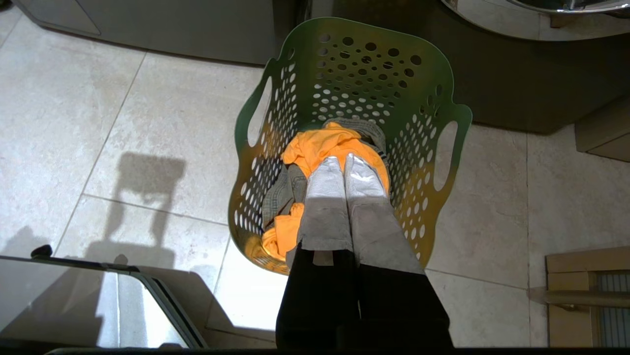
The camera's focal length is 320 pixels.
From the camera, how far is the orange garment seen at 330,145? 64.0 cm
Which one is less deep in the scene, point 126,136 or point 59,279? Point 59,279
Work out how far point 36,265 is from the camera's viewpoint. 42.3 cm
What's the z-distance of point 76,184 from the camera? 72.6 cm
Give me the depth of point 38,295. 41.1 cm
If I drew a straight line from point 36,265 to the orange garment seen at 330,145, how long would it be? 49.3 cm
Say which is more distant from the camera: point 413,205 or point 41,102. Point 41,102
